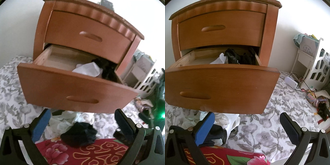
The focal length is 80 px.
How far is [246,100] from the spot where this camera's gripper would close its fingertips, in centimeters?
5.2

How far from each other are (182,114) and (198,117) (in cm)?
17.6

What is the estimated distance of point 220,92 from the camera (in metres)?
0.160

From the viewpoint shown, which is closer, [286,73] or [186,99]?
[186,99]

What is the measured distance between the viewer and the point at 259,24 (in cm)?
23.2

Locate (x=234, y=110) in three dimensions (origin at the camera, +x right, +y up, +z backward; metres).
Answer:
(-0.036, -0.074, -0.200)

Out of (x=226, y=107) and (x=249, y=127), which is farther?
(x=249, y=127)

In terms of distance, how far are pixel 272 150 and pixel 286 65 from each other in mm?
764

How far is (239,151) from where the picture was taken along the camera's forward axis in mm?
124

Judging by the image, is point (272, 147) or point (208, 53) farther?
point (208, 53)

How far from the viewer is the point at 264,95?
0.562 feet

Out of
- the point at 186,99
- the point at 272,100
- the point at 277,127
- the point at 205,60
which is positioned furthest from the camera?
the point at 272,100

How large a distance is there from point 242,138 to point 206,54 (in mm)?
462

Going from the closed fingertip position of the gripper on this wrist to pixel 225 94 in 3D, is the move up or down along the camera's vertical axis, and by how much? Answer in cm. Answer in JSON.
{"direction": "up", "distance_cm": 2.2}

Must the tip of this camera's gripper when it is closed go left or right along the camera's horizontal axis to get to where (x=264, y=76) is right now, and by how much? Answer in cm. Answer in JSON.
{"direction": "right", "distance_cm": 3.2}

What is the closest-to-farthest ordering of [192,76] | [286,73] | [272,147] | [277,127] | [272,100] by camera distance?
[192,76] → [272,147] → [277,127] → [272,100] → [286,73]

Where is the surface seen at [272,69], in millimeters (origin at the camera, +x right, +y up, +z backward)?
(46, 24, -139)

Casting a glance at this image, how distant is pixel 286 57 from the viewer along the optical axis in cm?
69.0

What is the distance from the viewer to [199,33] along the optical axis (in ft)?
0.742

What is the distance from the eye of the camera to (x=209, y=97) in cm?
16.7

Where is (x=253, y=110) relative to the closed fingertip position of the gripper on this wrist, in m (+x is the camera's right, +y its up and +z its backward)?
(0.016, -0.027, -0.079)

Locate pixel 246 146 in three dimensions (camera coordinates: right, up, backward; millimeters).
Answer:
(-4, -240, -222)

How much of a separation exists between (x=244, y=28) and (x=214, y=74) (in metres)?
0.223

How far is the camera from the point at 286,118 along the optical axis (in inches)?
3.21

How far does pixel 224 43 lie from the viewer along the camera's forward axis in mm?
273

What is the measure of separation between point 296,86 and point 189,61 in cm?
79.3

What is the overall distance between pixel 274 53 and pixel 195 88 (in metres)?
0.702
